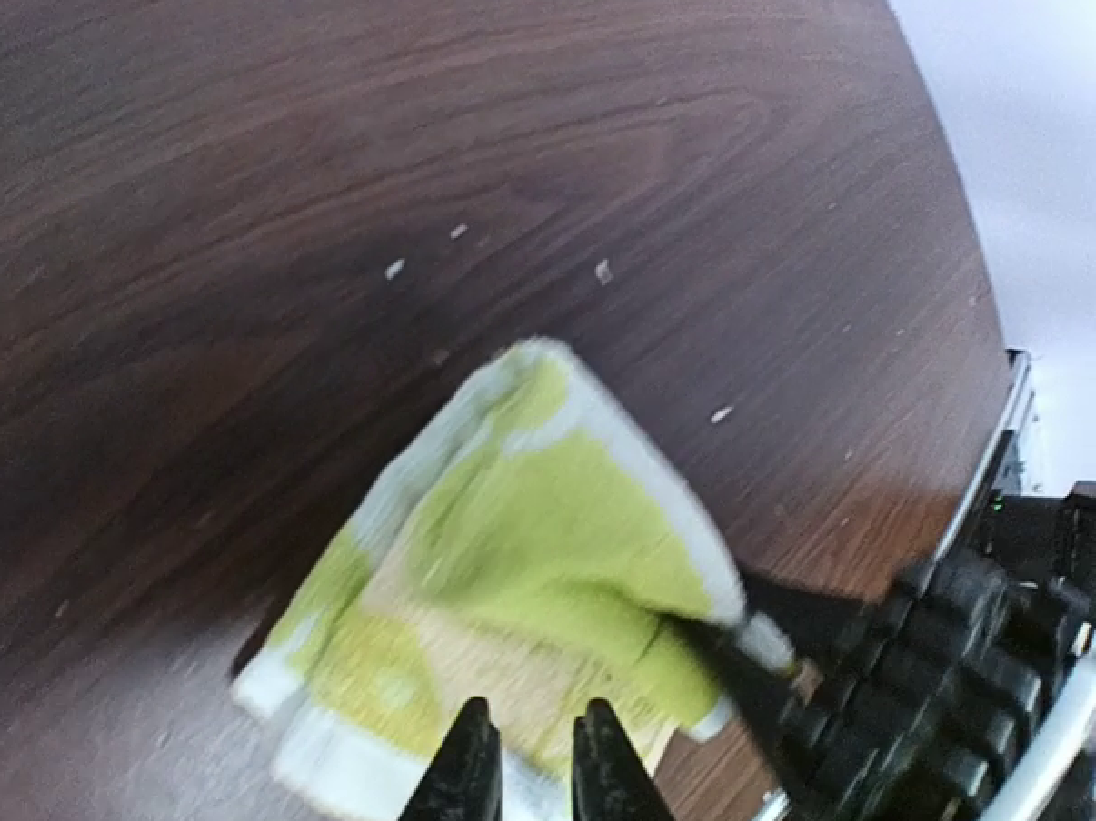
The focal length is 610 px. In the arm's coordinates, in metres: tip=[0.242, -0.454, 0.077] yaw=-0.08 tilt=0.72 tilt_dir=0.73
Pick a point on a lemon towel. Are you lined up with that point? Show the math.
Lemon towel: at (511, 563)
Spot straight below the gripper: (424, 643)
Error right in the image ≈ 0.013 m
Error up in the image ≈ 0.022 m
Image right, in the arm's axes = (cos(yaw), sin(yaw)) = (cos(-0.08), sin(-0.08)) = (0.997, -0.080)
Image up, in the arm's axes = (-sin(yaw), cos(yaw)) = (0.080, 0.997)
Move = error right * image right + error up * image up = 0.013 * (0.997, -0.080) + 0.022 * (0.080, 0.997) = (0.015, 0.021) m
New position = tip + move = (0.242, -0.454) + (0.015, 0.021) = (0.257, -0.433) m
Length of the move = sqrt(0.015^2 + 0.021^2) = 0.026 m
Lined up (within 0.02 m)? 0.026 >= 0.02, so no
